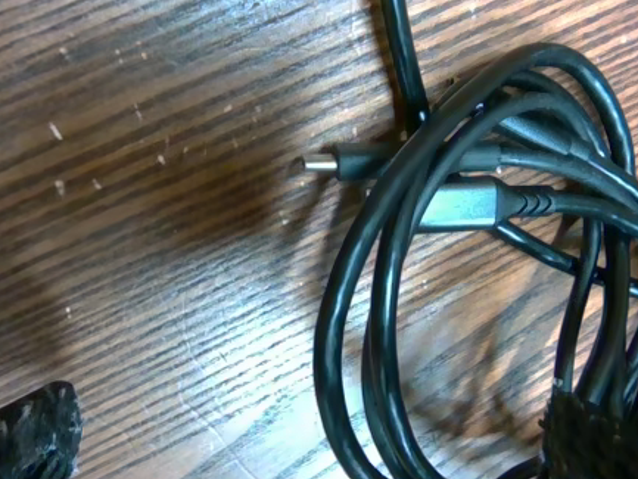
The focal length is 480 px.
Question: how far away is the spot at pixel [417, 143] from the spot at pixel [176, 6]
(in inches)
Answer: The distance is about 2.1 inches.

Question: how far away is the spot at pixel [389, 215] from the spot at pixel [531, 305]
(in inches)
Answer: The distance is about 2.7 inches.

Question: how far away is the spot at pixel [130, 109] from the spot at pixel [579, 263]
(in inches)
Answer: The distance is about 4.5 inches.

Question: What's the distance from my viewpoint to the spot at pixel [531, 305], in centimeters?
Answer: The camera is 13.6 centimeters from the spot at pixel [531, 305].

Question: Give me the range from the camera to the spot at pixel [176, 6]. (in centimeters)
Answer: Close to 9.0 centimeters.

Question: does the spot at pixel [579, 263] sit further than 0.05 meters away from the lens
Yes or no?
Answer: yes

